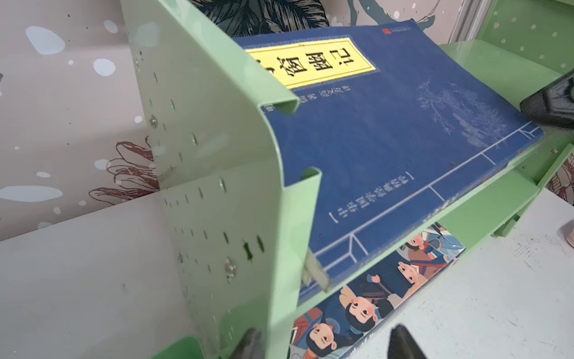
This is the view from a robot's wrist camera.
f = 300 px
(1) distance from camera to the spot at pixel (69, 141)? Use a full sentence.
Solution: The camera is separated from the spot at pixel (69, 141) by 46.3 cm.
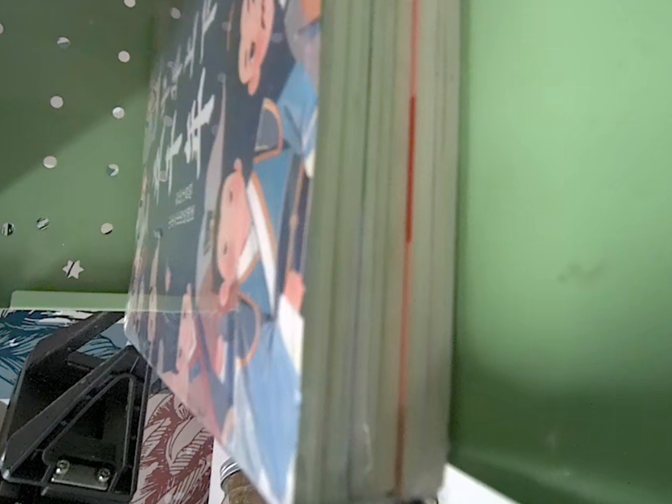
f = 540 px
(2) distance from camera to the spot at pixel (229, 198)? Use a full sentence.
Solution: The camera is separated from the spot at pixel (229, 198) by 11.5 cm.
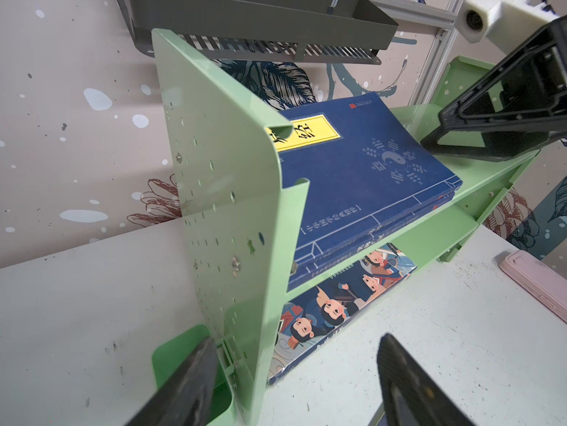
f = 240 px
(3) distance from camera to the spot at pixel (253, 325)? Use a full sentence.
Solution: The camera is separated from the spot at pixel (253, 325) by 15.0 cm.
